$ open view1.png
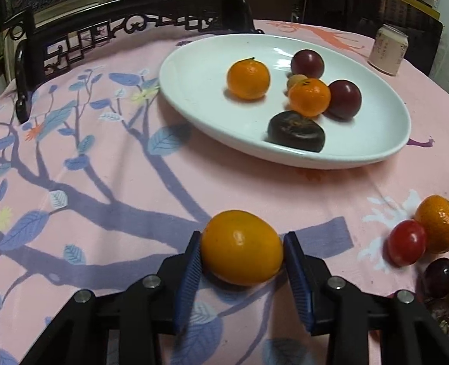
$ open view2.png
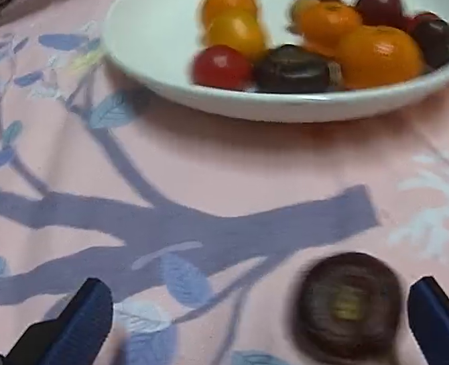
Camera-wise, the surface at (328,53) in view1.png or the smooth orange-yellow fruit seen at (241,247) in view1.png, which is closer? The smooth orange-yellow fruit seen at (241,247) in view1.png
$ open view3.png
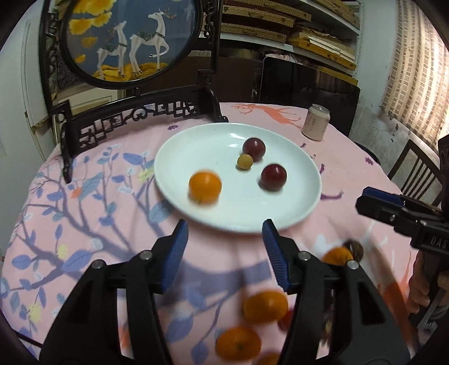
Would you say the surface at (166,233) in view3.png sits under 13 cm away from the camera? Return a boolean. False
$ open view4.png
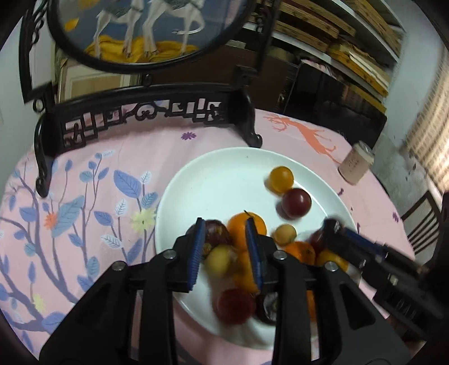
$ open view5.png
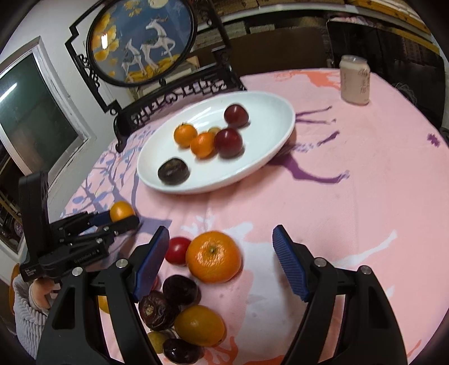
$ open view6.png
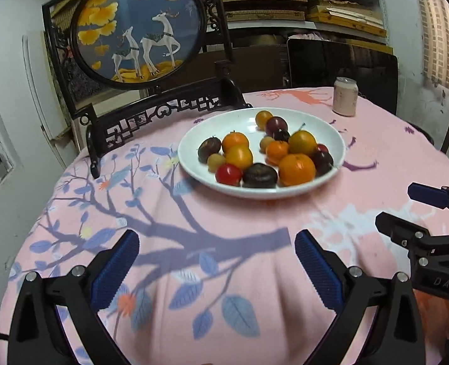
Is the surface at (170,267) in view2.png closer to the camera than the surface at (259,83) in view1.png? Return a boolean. True
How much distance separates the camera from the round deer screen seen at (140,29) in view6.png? Approximately 27.9 cm
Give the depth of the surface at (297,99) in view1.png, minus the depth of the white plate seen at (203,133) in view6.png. -15.0 cm
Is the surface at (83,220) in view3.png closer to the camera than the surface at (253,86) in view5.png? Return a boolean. True
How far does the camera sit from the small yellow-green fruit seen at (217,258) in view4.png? Approximately 13.1 cm
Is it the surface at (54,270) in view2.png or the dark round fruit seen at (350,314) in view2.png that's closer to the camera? The dark round fruit seen at (350,314) in view2.png
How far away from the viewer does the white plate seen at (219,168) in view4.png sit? Approximately 22.5 cm
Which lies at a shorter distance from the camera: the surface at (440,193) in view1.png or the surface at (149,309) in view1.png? The surface at (149,309) in view1.png
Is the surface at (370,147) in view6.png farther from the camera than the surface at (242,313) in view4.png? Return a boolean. True
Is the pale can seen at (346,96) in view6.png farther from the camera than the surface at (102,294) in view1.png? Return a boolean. True
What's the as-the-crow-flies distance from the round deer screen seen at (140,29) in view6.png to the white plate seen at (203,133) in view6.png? Approximately 27.2 cm
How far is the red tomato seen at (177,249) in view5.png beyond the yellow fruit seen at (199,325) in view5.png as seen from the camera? Approximately 5.6 cm
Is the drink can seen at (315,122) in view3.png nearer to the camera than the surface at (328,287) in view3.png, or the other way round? The surface at (328,287) in view3.png
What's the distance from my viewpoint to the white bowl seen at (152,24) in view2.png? Approximately 28.3 cm
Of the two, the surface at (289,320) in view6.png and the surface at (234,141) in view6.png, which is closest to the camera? The surface at (289,320) in view6.png
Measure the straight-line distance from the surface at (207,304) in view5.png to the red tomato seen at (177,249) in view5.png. Approximately 5.7 cm
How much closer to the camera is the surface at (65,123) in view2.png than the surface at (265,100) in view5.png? 4.0 cm
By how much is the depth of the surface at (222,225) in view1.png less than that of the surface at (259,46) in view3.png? 85.6 cm
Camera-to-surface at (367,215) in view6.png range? Approximately 18.3 cm
